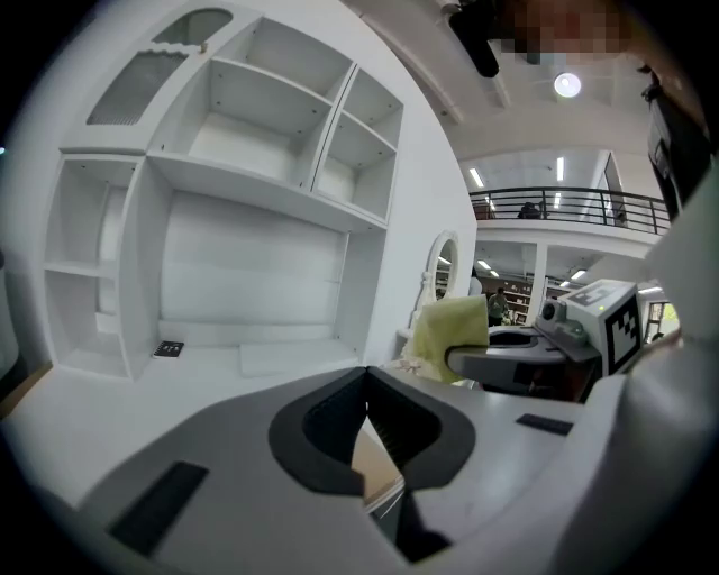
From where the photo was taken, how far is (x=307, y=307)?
70.9 cm

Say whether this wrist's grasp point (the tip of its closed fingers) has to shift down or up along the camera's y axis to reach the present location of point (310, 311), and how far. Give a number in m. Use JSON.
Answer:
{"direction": "down", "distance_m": 0.061}

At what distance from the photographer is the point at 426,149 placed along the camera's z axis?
1.097m

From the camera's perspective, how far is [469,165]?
12.063 feet

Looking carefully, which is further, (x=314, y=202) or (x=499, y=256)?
(x=499, y=256)

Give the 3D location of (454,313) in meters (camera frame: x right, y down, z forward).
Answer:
(0.081, 0.025, 0.140)

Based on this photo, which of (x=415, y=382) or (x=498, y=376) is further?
(x=498, y=376)

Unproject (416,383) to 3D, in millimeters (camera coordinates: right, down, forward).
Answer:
(28, 52, 81)

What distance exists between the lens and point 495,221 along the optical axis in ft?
11.331

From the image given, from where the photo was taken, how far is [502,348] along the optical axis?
0.122 meters

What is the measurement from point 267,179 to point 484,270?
7.199m

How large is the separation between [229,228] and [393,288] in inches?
35.14

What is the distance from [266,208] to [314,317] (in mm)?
485

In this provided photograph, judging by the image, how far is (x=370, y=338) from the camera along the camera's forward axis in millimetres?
614

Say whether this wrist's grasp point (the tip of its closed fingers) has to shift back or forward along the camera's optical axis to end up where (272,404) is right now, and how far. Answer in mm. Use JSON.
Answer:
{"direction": "back", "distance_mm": 53}

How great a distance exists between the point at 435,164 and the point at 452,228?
0.626 meters

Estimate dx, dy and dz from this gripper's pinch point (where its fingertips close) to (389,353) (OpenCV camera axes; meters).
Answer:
(0.169, 0.423, 1.029)

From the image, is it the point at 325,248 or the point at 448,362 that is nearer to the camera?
the point at 448,362

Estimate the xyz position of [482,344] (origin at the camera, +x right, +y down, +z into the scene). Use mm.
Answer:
(111, 55, 136)

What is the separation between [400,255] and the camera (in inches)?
41.14

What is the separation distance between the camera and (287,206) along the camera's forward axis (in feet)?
1.587

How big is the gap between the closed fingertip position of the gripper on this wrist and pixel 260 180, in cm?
43.7

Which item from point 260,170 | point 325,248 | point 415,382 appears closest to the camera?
point 415,382

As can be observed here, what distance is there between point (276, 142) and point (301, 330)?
77.2 centimetres

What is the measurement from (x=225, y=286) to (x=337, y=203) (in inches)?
18.67

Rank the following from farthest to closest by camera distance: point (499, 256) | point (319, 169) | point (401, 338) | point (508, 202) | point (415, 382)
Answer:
point (499, 256) → point (508, 202) → point (401, 338) → point (319, 169) → point (415, 382)

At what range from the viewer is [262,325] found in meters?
0.577
